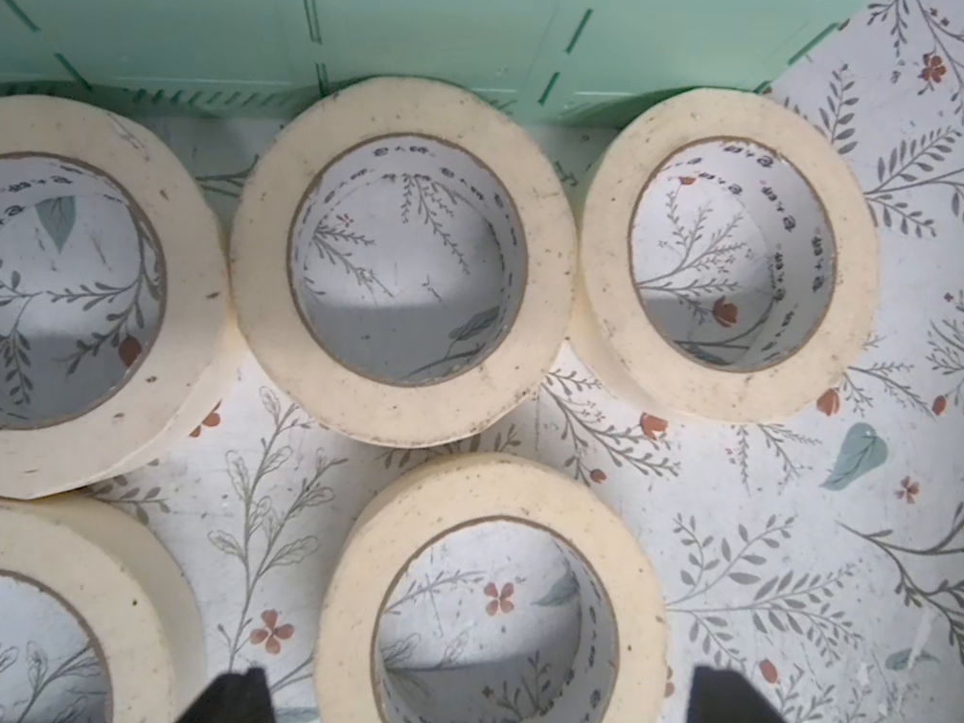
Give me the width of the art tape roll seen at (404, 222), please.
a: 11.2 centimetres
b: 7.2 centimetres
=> a
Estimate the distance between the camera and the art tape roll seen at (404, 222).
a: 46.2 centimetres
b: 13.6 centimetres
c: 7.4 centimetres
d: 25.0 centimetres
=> d
